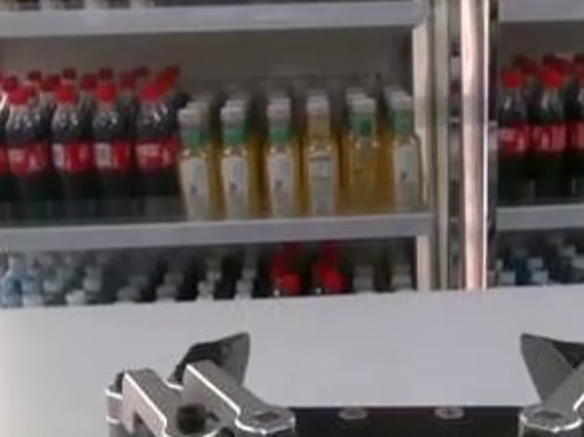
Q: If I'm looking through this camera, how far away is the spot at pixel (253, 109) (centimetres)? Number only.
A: 118.4
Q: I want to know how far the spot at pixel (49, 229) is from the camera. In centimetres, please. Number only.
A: 115.5
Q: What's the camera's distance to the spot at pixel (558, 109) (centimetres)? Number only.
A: 110.8
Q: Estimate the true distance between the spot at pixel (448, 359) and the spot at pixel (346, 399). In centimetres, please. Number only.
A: 9.4
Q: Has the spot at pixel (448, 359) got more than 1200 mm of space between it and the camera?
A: No
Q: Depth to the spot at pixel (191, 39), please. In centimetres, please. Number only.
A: 138.3
